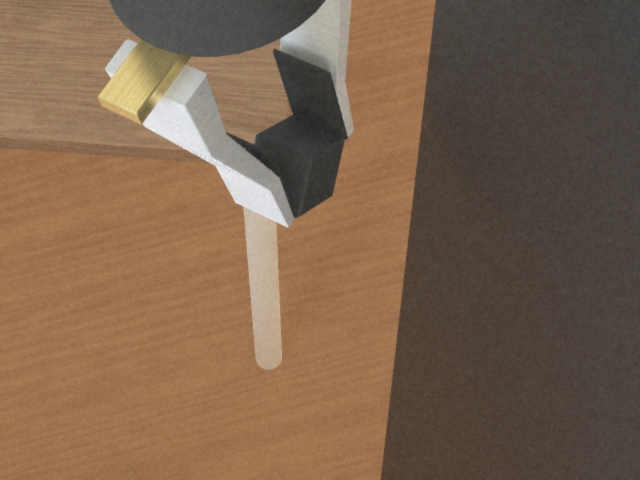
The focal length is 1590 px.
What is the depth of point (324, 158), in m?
0.557
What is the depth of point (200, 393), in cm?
166.7
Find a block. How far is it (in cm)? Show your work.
Pixel: (304, 159)
Edge pixels: (286, 118), (330, 196)
Size in the image = √((330 − 286)² + (196 − 118)²) = 90 px
Real size ≈ 3.2 cm
Depth = focal length × real size ÷ size in the image = 1590 × 3.2 ÷ 90 = 56.5 cm
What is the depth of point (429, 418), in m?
0.677
